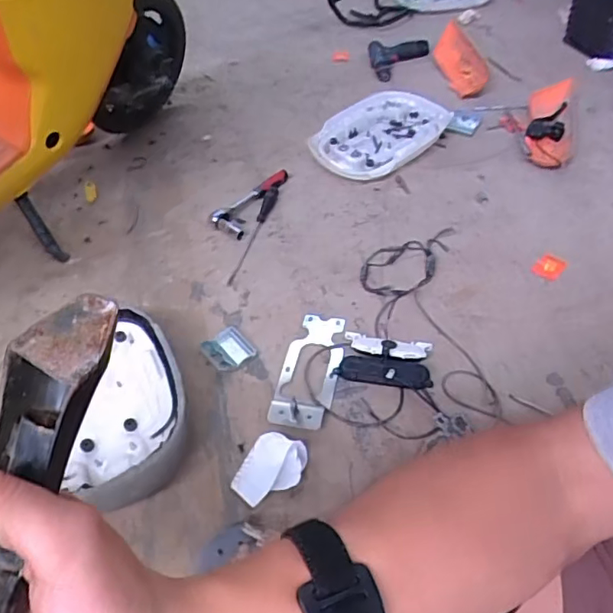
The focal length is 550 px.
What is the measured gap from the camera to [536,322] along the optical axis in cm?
103.2

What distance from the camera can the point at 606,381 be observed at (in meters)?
0.970

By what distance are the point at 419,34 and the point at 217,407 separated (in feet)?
5.709

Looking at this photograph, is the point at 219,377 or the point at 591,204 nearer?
the point at 219,377

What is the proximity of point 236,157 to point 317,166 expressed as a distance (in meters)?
0.248

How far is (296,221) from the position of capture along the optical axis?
4.258 ft

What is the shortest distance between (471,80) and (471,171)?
21.06 inches

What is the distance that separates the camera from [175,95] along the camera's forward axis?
167.5 centimetres

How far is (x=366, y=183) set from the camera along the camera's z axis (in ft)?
4.551

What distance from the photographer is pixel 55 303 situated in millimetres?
1134

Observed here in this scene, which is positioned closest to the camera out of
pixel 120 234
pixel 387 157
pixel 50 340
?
pixel 50 340

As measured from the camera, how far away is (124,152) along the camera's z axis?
154.6cm

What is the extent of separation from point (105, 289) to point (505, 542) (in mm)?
1068

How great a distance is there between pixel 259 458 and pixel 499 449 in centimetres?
61.5

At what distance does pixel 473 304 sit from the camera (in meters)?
1.068

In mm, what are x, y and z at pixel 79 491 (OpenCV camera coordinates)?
(-307, 251, 741)

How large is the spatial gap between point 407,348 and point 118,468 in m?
0.515

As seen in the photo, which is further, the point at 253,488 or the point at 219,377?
the point at 219,377

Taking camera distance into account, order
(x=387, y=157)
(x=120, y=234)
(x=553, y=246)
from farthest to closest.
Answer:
(x=387, y=157) > (x=120, y=234) > (x=553, y=246)

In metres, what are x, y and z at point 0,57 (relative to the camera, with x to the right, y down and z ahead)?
(-0.554, -0.451, 0.992)

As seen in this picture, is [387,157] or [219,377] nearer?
[219,377]

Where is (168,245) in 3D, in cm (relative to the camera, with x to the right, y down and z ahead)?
(-31.5, -13.9, 125.0)

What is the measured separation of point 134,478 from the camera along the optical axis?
0.763 m
